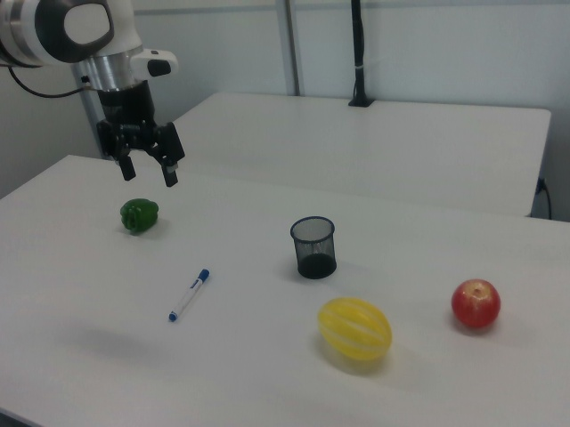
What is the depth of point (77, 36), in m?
0.670
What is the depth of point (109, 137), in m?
0.879
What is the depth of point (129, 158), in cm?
90.4
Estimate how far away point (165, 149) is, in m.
0.820
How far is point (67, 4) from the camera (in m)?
0.655
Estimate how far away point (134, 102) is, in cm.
79.5
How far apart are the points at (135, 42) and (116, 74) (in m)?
0.055
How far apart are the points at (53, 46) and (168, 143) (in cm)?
21.3
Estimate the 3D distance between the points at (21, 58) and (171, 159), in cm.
24.1
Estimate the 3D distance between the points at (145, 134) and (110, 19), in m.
0.174
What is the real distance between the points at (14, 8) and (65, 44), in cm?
7.3
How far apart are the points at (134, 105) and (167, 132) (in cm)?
6.2
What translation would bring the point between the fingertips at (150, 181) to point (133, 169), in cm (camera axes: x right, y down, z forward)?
-3.5, -2.2, 2.0
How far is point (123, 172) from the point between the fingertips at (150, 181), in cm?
5.0
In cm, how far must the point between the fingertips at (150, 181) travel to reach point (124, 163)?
5.4
